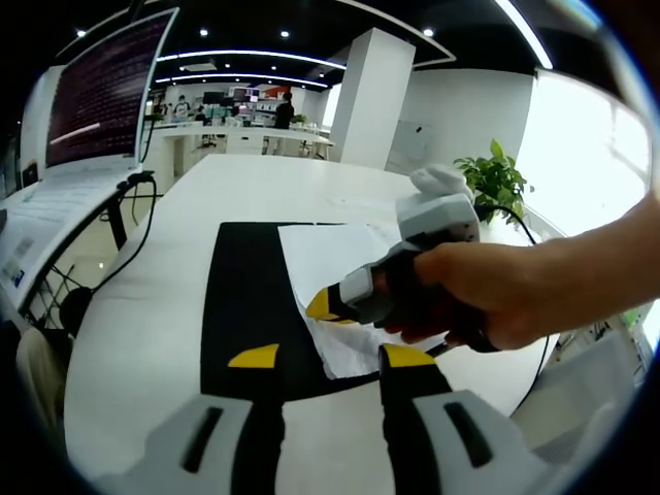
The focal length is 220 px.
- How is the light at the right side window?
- Very bright, overexposed
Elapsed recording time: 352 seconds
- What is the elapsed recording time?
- The elapsed recording time is 352 seconds.
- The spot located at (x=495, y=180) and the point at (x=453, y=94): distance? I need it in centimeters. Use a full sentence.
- Between the spot located at (x=495, y=180) and the point at (x=453, y=94), the distance is 284.9 centimeters.
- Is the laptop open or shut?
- Open
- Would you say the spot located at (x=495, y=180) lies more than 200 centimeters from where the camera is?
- no
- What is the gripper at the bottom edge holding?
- The gripper at the bottom edge isn't holding anything.
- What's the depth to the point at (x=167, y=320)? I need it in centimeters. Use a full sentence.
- The photo places the point at (x=167, y=320) at a depth of 17.9 centimeters.
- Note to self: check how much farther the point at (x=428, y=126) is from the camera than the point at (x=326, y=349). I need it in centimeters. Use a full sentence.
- Measured from the camera, the point at (x=428, y=126) sits behind the point at (x=326, y=349) by 259.7 centimeters.
